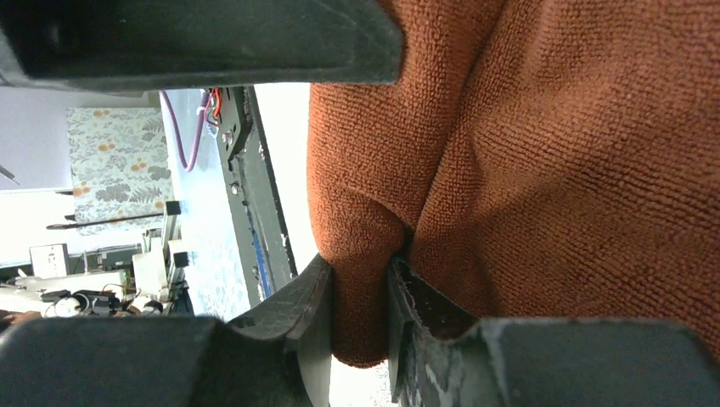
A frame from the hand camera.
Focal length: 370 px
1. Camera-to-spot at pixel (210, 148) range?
442 mm
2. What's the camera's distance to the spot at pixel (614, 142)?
78 mm
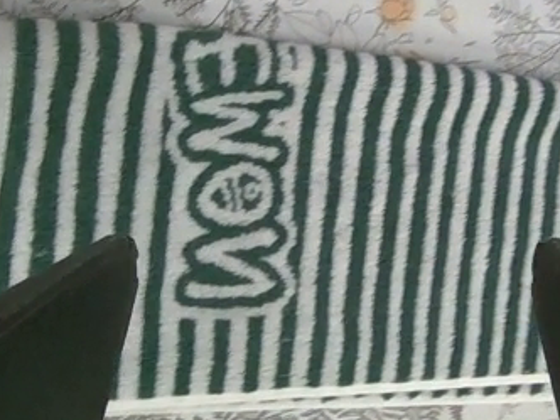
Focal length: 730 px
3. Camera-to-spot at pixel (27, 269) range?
324 mm
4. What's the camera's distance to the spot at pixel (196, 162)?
338 mm
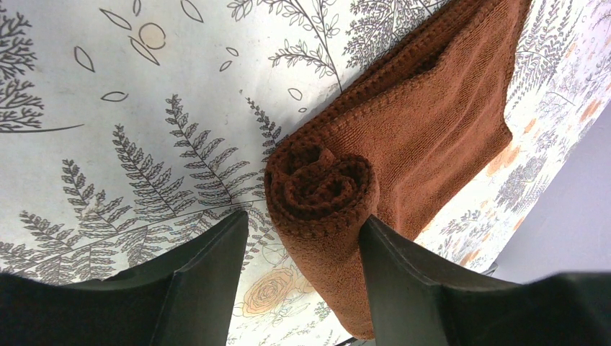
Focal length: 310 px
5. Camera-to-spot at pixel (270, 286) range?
197 mm
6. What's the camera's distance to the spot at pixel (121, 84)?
93 mm
